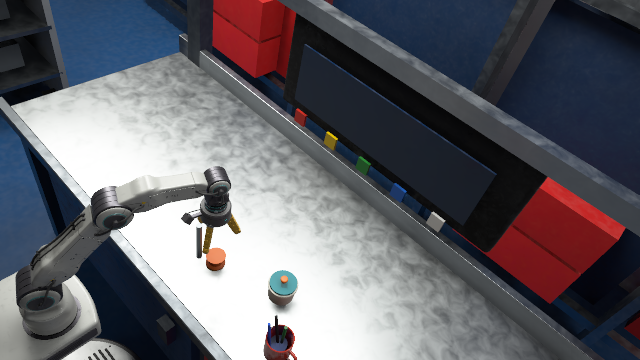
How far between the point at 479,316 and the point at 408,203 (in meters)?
1.584

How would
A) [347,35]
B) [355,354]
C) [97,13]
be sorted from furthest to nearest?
[97,13], [347,35], [355,354]

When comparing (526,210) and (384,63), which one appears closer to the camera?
(384,63)

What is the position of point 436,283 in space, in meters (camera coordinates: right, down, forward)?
(0.444, 0.394, 1.786)

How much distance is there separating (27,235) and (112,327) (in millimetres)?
759

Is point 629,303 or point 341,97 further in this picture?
point 629,303

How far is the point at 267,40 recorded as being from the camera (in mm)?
3292

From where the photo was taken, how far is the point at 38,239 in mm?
2553

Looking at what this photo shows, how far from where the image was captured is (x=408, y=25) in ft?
8.663

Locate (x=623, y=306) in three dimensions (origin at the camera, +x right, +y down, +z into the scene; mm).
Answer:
(1536, 640, 2373)

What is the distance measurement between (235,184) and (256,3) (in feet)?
5.341

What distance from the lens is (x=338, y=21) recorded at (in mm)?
1673

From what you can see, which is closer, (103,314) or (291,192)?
(291,192)

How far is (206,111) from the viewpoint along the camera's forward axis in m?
2.223

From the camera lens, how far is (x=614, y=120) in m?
2.127

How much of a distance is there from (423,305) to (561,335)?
47.0cm

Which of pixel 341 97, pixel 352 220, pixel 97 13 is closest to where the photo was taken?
pixel 341 97

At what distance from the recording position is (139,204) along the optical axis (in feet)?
3.805

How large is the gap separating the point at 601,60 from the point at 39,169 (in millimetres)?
2587

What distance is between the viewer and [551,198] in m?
2.245

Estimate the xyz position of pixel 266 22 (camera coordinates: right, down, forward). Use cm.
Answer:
(-36.1, -106.2, 316.1)

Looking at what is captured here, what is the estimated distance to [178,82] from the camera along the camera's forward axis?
233.4cm

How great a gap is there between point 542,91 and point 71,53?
3.421 meters
